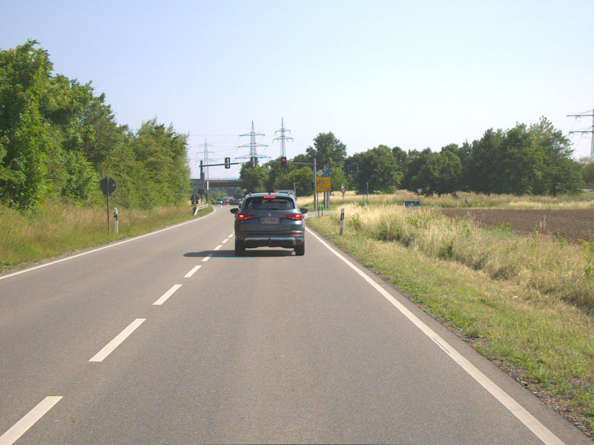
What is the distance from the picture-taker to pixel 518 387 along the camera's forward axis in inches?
396

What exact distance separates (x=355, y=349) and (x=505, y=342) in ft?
5.45

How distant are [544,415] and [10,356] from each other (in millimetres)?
5455

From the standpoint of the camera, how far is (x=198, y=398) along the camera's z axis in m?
9.47

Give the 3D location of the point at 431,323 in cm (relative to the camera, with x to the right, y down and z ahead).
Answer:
(160, 119, 1515)

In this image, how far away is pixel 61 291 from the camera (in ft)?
63.9

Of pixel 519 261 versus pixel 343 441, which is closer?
pixel 343 441

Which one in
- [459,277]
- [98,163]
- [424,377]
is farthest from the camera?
[98,163]

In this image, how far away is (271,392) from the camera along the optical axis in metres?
9.81

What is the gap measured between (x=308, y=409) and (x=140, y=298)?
9.57 meters

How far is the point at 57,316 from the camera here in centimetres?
1575

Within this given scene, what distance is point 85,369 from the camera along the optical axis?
11114mm

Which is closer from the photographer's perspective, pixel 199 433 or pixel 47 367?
pixel 199 433

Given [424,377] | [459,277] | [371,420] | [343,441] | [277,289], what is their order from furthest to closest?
[459,277] → [277,289] → [424,377] → [371,420] → [343,441]

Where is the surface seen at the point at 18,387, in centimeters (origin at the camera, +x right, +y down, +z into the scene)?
(-218, 128, 995)

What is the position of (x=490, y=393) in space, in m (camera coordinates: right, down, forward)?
(1.50, 1.32, 9.90)

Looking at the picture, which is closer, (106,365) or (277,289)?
(106,365)

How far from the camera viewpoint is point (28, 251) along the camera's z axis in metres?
30.6

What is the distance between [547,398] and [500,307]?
8.56m

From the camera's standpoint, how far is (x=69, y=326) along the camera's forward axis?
14569 mm

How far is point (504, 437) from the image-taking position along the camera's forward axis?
8.04 metres

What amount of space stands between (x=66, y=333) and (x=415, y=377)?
4.72 meters

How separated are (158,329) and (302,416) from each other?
5904 mm
